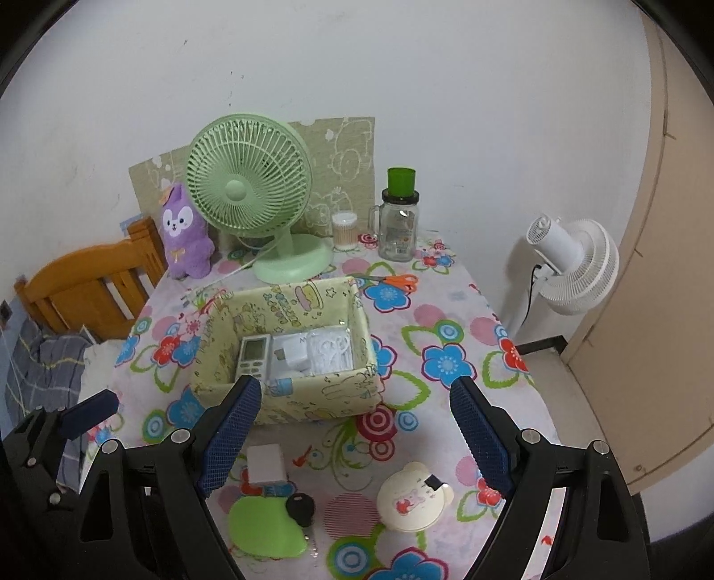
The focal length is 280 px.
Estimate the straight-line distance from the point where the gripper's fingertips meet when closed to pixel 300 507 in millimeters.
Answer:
204

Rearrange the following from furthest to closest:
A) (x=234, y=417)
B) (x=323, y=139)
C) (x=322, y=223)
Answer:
(x=322, y=223) > (x=323, y=139) > (x=234, y=417)

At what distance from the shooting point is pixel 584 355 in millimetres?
998

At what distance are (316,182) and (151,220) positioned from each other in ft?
1.43

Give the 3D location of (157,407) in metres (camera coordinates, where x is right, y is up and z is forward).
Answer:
(-0.301, -0.154, 0.317)

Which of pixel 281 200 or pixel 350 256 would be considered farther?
pixel 350 256

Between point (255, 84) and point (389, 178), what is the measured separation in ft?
1.15

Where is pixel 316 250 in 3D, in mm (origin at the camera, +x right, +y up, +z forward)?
(-81, 115, 567)

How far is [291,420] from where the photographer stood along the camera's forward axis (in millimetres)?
303

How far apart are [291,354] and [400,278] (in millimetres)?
267

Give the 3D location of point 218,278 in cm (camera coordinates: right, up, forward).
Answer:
(-30.1, 6.0, 55.0)

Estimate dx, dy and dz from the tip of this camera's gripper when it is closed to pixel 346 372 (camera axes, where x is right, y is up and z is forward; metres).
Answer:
(-0.009, -0.026, 0.126)

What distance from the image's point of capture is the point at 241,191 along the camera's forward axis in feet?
1.15

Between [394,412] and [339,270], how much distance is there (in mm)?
314

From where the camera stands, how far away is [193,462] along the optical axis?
0.06m

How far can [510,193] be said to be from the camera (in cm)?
62.5

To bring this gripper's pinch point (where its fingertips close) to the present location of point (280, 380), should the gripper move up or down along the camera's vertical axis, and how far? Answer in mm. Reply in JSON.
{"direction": "down", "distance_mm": 35}

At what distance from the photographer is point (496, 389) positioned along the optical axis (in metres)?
0.33

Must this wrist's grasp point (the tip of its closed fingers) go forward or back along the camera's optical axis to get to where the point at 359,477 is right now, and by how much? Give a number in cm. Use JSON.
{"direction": "forward", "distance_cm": 13.3}

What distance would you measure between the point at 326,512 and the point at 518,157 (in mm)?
832

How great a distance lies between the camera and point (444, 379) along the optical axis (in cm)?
35.3

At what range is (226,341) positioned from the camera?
346 mm

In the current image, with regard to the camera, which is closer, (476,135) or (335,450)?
(335,450)

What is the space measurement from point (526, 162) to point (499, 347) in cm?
54.1

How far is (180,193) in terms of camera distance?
0.49 metres

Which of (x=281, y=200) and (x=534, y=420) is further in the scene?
(x=281, y=200)

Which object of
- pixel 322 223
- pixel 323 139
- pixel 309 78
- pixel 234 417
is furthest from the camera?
pixel 322 223
